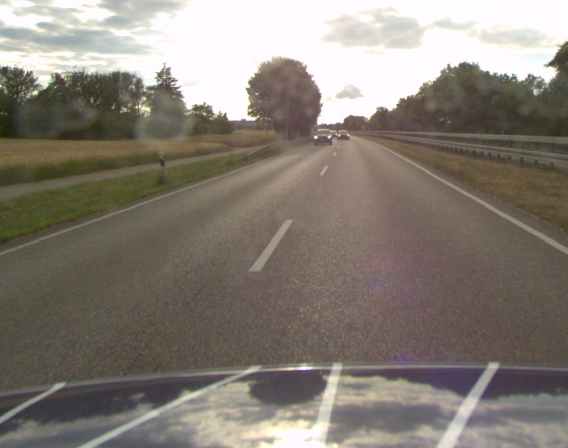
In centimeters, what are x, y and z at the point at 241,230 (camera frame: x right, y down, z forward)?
(-65, 8, 813)

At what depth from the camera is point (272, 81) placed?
59.7 m

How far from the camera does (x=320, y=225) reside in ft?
26.9

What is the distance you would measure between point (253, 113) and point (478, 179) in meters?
54.9

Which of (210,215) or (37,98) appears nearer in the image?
(210,215)

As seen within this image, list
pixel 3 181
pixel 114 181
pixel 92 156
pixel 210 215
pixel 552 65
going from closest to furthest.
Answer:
pixel 210 215 → pixel 3 181 → pixel 114 181 → pixel 92 156 → pixel 552 65

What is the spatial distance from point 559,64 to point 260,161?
25.3 metres

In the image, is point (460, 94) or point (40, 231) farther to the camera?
point (460, 94)

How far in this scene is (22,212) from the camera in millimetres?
15400

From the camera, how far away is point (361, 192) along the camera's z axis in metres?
11.8

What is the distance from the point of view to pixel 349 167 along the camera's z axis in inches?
762

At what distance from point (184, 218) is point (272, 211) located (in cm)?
175

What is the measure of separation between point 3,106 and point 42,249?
64499mm

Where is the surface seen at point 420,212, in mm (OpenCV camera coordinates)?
(2688, -218, 8817)

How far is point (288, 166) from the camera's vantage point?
20965mm

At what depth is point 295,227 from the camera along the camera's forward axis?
8170 mm

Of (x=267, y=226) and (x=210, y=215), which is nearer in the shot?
(x=267, y=226)

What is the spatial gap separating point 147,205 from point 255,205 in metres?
2.71

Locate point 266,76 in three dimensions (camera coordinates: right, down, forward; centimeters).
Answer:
(-220, -2008, 6162)

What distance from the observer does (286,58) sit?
204 feet

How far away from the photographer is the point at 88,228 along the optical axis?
9092 millimetres

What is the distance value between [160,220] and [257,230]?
90.1 inches

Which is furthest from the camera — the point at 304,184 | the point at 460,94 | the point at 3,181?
the point at 460,94
